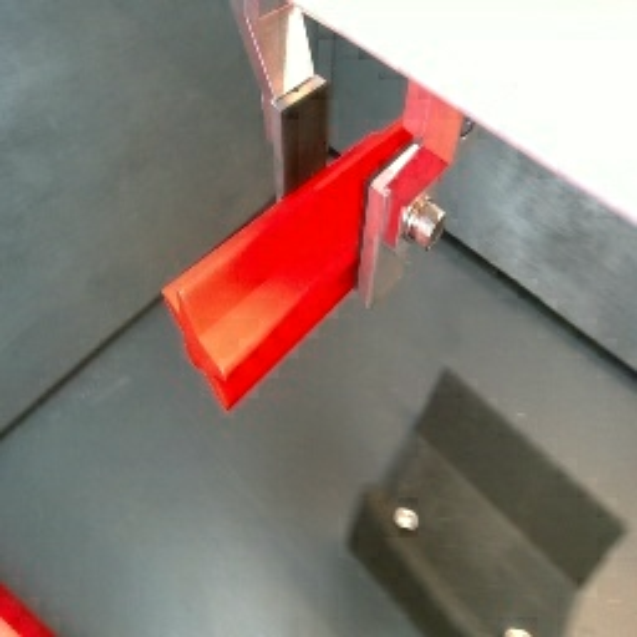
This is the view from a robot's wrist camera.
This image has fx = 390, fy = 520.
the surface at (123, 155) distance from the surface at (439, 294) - 274 mm.
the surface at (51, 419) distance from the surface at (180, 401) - 91 mm.
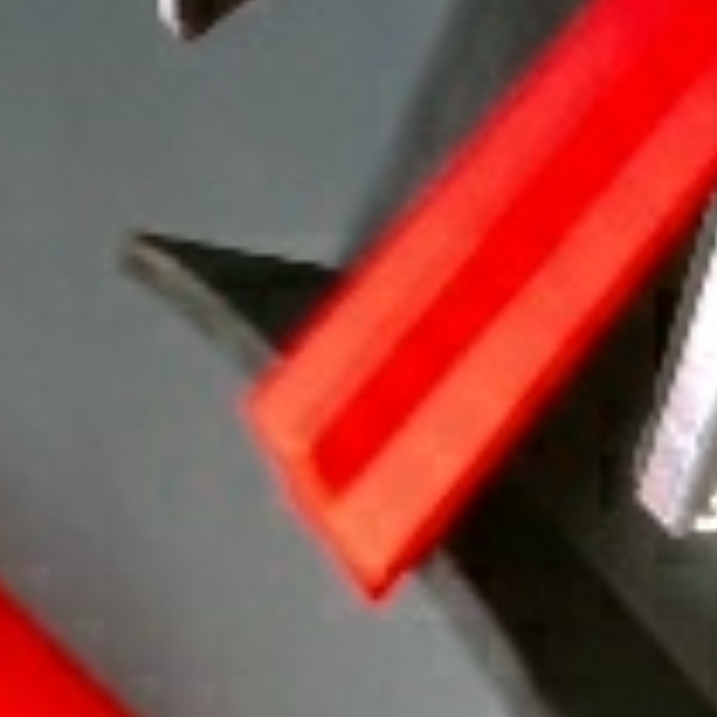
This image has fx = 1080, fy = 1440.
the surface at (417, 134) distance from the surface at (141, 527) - 120 mm.
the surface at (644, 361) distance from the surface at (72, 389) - 177 mm.
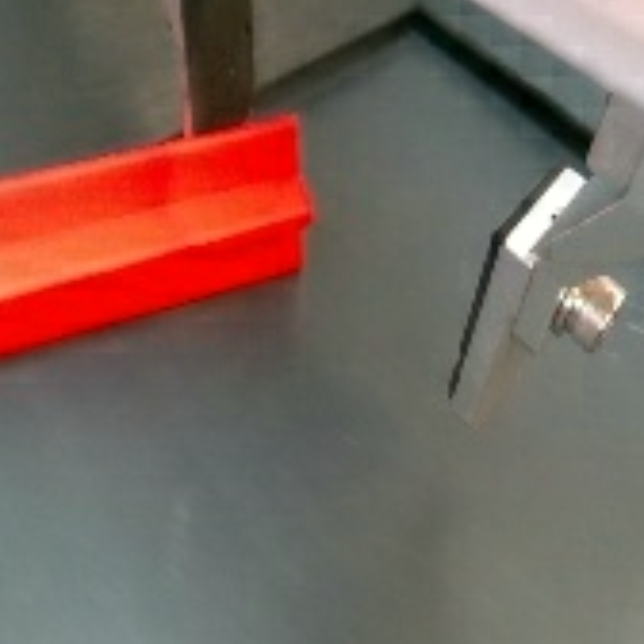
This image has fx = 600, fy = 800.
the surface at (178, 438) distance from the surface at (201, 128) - 63 mm.
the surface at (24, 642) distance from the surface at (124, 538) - 25 mm.
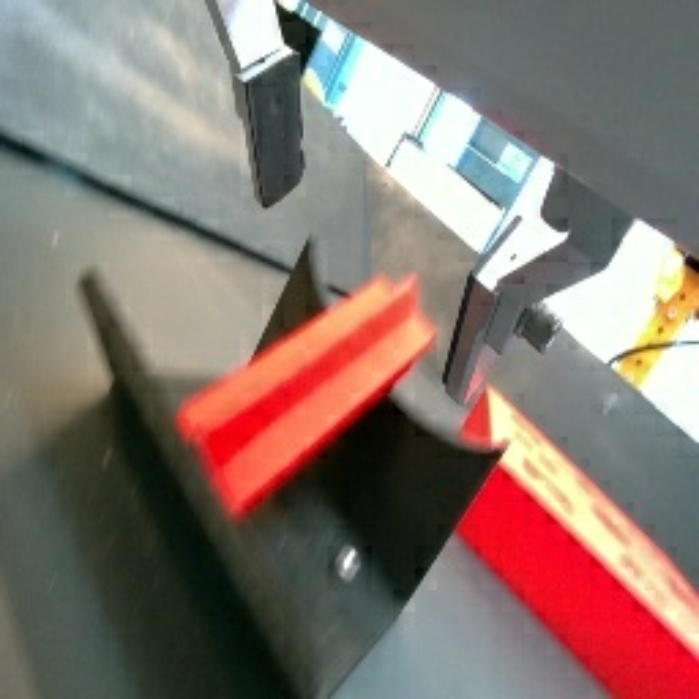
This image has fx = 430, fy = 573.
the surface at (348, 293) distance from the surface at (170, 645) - 507 mm.
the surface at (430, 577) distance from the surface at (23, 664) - 181 mm.
